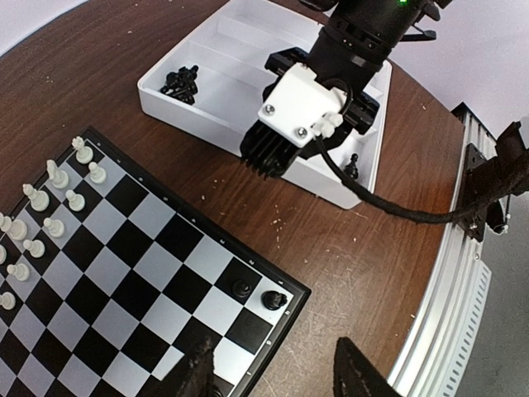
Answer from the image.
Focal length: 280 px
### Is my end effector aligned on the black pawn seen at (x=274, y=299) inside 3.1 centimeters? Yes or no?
no

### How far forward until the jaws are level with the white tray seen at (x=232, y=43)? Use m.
0.35 meters

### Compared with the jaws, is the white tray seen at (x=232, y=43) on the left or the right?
left

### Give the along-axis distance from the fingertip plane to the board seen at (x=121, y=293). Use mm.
90 millimeters

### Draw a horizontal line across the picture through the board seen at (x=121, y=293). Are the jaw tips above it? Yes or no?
no

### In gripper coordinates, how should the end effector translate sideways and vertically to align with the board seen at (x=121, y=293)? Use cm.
left 13 centimeters, down 6 centimeters

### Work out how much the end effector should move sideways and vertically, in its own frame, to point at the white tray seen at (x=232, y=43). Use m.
left 0.06 meters, up 0.15 meters

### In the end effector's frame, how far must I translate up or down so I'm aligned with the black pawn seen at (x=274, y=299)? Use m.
down 0.07 meters

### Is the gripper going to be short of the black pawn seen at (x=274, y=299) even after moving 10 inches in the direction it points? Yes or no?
no

